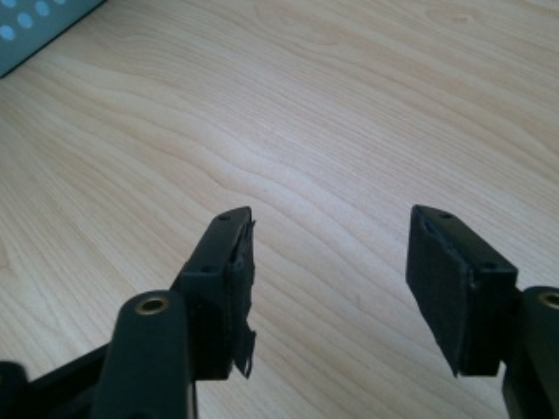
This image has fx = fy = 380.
[request] Estimate the camera's range to the surface at <290, 377>.
[reply] about 16.2 cm
[request] Need depth of the surface at <212, 89> from the camera.
[reply] about 24.8 cm
[request] Quick one: depth of the surface at <484, 75>?
[reply] about 22.5 cm
[request] How far does the surface at <93, 34> lie from the point of view of this shot?
[reply] about 29.3 cm
[request] How far off is the surface at <212, 89> from the surface at <200, 149>?
[reply] about 4.7 cm
[request] Say the depth of the surface at <327, 274>.
[reply] about 18.1 cm
